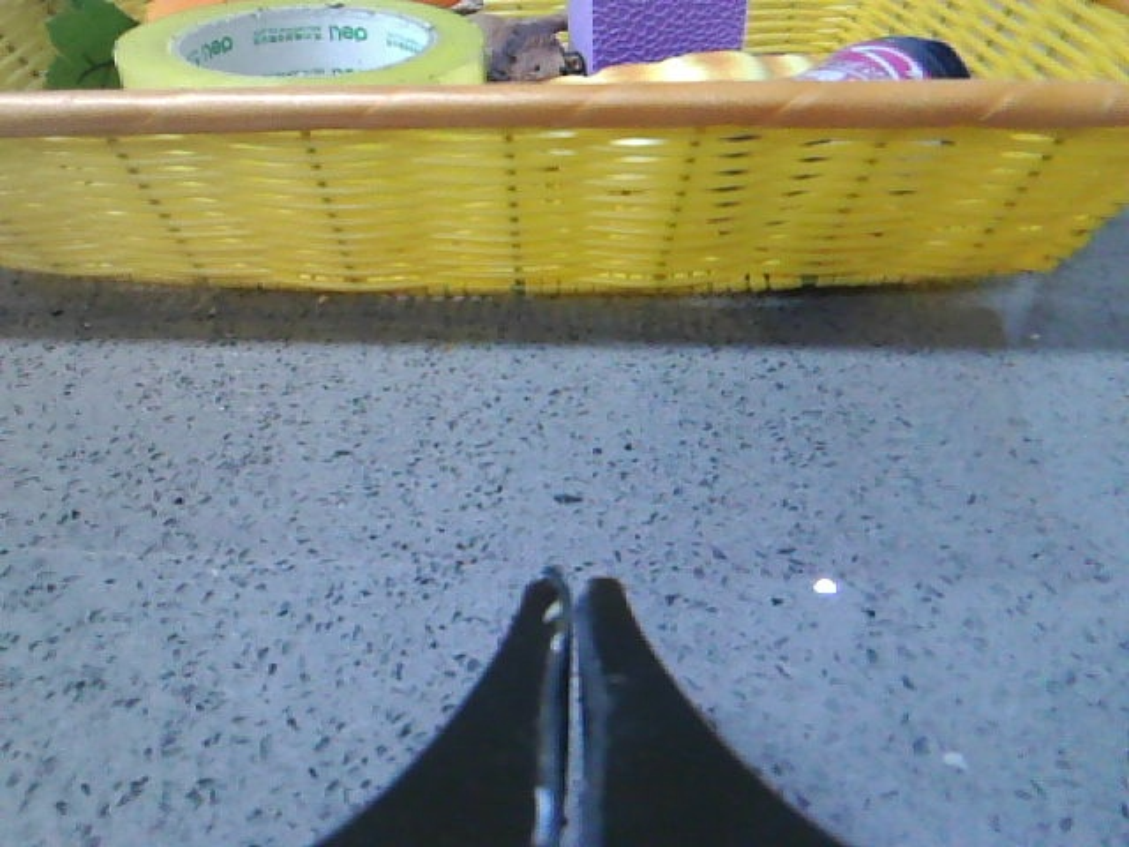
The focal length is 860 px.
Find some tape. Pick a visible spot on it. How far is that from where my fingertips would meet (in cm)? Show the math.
Where the fingertips would meet: at (576, 639), depth ≈ 11.7 cm
Tape: at (302, 43), depth ≈ 30.8 cm
Forward = object depth − fingertip depth = 30.8 − 11.7 = 19.1 cm
Right of the fingertips ≈ -9.6 cm
Down from the fingertips ≈ -16.0 cm
Total distance = √(forward² + right² + down²) = √(19.1² + (-9.6)² + (-16.0)²) = 26.7 cm
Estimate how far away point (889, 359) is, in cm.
23.4
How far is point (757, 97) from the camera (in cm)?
18.1
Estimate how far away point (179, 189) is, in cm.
21.0
